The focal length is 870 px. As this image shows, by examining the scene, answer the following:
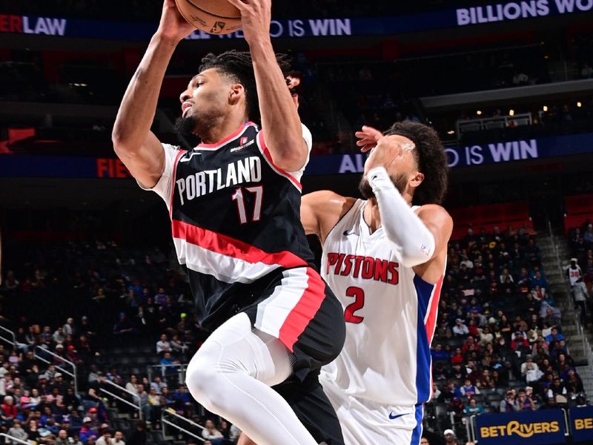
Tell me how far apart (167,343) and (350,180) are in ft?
27.9

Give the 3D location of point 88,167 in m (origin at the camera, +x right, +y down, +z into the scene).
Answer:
(-5.34, -1.42, 22.39)

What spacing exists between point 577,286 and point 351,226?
17.6 metres

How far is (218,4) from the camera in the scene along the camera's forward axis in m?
3.47

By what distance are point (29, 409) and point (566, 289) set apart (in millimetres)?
14548

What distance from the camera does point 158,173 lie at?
12.3 feet

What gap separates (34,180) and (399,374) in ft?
64.3

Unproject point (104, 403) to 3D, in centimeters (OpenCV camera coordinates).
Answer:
(-337, 319, 1537)

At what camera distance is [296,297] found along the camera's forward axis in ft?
11.0

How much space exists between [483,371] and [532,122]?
35.6 feet

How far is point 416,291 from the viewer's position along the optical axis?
4531 mm

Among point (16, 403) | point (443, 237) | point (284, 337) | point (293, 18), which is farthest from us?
point (293, 18)

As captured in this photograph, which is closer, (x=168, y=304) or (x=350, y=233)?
(x=350, y=233)

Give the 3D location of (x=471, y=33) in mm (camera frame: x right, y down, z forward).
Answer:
(5480, -5922, 27391)

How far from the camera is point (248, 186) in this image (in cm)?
354

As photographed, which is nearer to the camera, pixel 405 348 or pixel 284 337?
pixel 284 337

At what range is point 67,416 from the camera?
565 inches

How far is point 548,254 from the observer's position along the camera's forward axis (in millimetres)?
24656

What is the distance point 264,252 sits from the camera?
3.45 meters

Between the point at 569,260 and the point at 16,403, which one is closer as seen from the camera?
the point at 16,403

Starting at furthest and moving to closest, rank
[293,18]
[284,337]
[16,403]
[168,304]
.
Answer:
[293,18] → [168,304] → [16,403] → [284,337]

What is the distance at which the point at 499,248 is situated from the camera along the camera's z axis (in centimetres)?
2309

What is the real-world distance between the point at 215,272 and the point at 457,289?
18.9 meters
